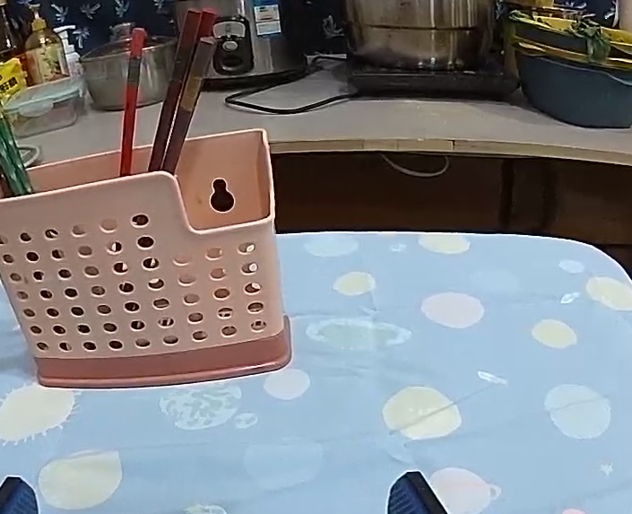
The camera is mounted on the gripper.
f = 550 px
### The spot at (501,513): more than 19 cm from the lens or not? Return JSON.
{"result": true}

